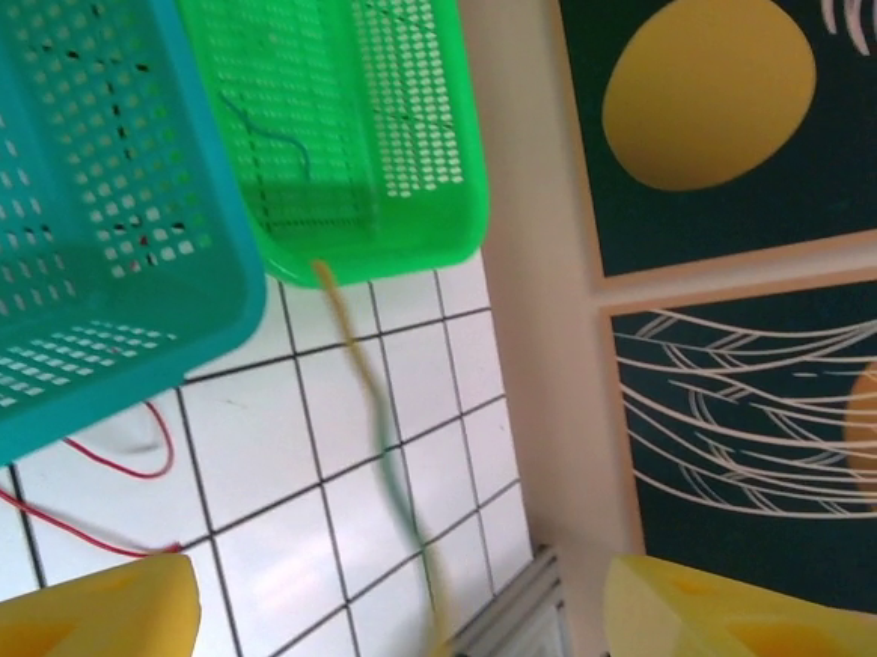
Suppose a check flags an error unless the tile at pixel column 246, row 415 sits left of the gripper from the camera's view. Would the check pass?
Yes.
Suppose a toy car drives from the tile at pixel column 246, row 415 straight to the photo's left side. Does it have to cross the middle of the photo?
No.
